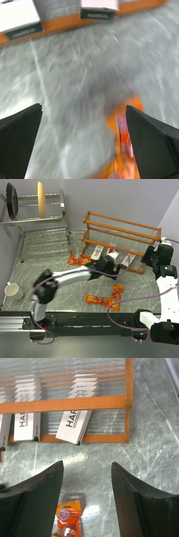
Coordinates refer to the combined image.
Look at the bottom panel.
What's the distance to the shelf @ (62, 404) from the camera position? -> 9.8 in.
How far is point (39, 392) from where the picture was taken? -> Estimated at 16.1 in.
What distance separates point (121, 425) from the camera? -> 15.0 in, roughly.
